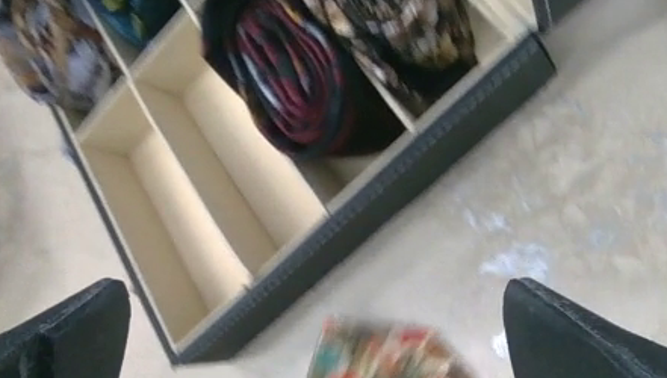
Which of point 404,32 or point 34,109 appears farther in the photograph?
point 34,109

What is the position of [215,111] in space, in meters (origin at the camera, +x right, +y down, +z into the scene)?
(-0.076, -0.049, 0.424)

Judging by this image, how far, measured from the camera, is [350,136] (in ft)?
1.043

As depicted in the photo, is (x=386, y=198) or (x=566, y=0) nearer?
(x=566, y=0)

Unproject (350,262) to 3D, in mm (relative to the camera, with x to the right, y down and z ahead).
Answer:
(9, 41, 362)

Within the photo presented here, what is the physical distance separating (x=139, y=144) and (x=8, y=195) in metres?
0.155

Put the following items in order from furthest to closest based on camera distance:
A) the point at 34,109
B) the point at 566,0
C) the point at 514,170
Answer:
the point at 34,109, the point at 514,170, the point at 566,0

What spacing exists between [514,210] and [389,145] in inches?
2.77

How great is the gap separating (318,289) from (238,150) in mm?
103

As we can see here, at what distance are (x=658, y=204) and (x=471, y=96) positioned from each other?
0.313 ft

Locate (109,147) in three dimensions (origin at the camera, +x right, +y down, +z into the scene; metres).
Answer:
(-0.150, -0.028, 0.440)

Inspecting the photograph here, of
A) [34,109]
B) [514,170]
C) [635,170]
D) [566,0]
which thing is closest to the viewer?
[566,0]

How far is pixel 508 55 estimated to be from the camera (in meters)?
0.288

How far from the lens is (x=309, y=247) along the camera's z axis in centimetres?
32.5

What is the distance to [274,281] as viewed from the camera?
332mm

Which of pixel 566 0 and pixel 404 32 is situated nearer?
pixel 566 0

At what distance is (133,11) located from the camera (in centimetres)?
40.4

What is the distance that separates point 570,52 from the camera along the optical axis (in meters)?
0.323

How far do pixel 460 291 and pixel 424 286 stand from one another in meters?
0.019

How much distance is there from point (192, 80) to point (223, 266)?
0.413 ft

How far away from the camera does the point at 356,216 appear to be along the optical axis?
32.5cm

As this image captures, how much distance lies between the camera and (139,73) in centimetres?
40.9

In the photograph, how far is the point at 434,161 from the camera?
1.059 feet
